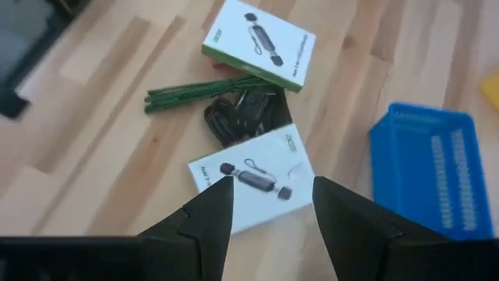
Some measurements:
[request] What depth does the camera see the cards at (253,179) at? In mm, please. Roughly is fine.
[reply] 254
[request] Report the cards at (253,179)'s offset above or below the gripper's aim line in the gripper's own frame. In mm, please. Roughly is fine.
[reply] 68 down
